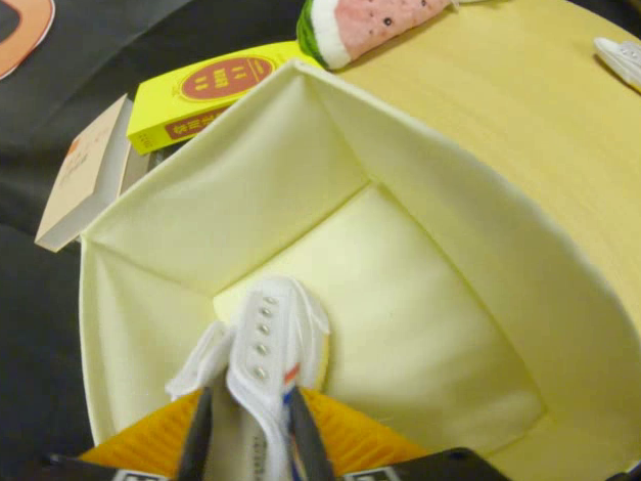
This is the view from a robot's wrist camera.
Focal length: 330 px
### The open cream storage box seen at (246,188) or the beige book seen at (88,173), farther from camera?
beige book

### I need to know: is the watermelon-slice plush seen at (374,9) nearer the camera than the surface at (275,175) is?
No.

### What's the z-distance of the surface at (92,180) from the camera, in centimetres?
34.3

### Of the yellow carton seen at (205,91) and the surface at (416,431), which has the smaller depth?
surface at (416,431)

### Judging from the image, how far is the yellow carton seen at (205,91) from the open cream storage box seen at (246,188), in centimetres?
25.8

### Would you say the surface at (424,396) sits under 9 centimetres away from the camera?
No.

